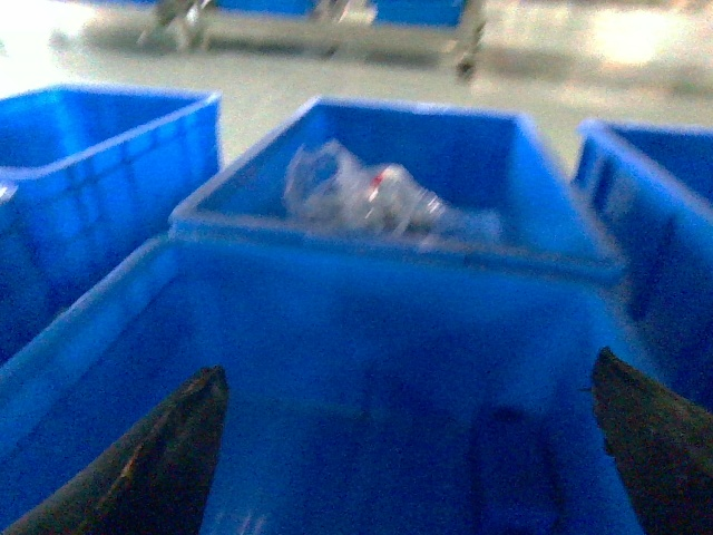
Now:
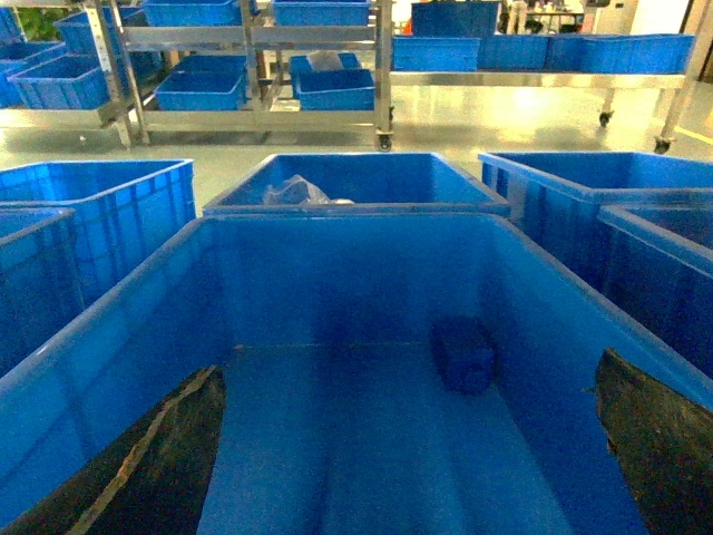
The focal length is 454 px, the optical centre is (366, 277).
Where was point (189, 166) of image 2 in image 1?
[214, 104]
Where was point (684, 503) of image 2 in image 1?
on the gripper
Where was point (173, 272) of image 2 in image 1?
[79, 359]
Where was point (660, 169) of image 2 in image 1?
out of view
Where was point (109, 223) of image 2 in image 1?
[87, 195]
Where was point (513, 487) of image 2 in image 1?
out of view
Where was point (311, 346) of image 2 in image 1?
[310, 407]
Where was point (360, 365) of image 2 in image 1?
[367, 455]
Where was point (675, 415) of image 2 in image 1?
on the gripper
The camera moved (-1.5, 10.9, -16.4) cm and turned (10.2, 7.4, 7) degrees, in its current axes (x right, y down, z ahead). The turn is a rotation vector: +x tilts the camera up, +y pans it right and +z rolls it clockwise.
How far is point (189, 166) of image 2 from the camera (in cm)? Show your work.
Same point in image 1: (214, 104)
Lens distortion: small
Corrected for the turn = (214, 104) rotated by (-10.2, -7.4, -7) degrees = (139, 208)
Disparity in x = 139 − 189 = -50 px
Pixels from centre = 139 − 366 = -227 px
Depth = (focal length × move right − pixels from centre × move ahead) / disparity = (454 × (-1.5) − (-227) × (-16.4)) / (-50) = (-681 − 3722.8) / (-50) = -4403.8 / (-50) = 88.1 cm
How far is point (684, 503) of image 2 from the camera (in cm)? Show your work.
Same point in image 1: it moves with the camera, so can't triangulate
Depth by eye ≈ 7.7 cm
